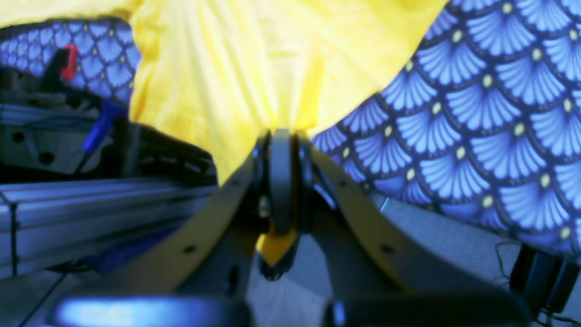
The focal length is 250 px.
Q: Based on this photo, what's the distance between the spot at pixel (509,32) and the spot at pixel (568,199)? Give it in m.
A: Around 0.089 metres
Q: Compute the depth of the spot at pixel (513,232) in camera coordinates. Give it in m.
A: Around 0.129 metres
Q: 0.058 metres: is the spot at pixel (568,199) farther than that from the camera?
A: Yes
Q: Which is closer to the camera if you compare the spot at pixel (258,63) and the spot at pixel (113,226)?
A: The spot at pixel (258,63)
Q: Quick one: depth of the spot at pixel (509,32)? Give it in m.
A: Around 0.129 metres
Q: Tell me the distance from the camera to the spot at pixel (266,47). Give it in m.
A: Around 0.159 metres
